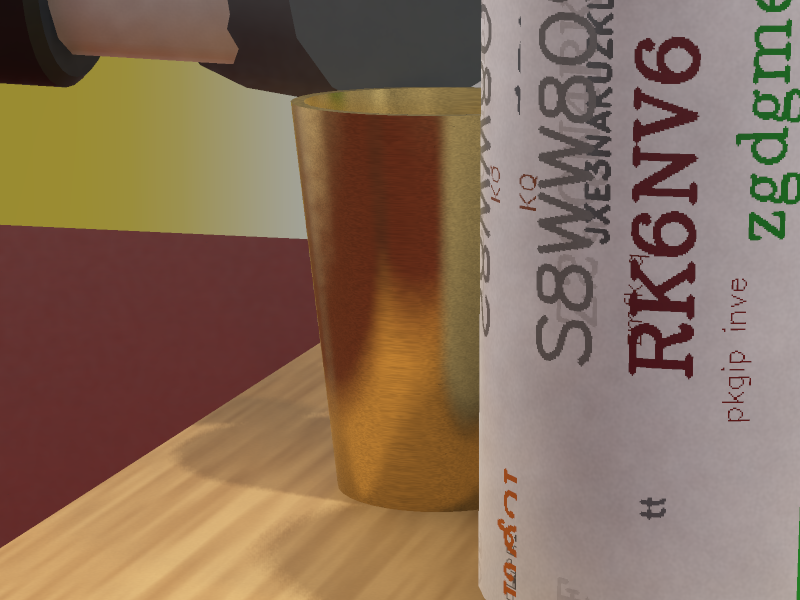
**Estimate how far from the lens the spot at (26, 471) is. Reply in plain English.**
In this image, the depth of the spot at (26, 471) is roughly 3292 mm.

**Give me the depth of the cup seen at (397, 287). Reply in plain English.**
The cup seen at (397, 287) has a depth from the camera of 468 mm.

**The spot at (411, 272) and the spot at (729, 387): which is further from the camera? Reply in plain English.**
Checking the spot at (411, 272) against the spot at (729, 387), the farther from the camera turns out to be the spot at (411, 272).

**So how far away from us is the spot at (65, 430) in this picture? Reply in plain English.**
The range from the camera to the spot at (65, 430) is 3539 mm.

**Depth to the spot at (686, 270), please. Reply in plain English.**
As far as I can tell, the spot at (686, 270) is 361 mm from the camera.

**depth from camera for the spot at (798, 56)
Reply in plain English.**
The camera sees the spot at (798, 56) at a depth of 355 mm.

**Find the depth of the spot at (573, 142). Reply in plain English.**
The photo places the spot at (573, 142) at a depth of 366 mm.

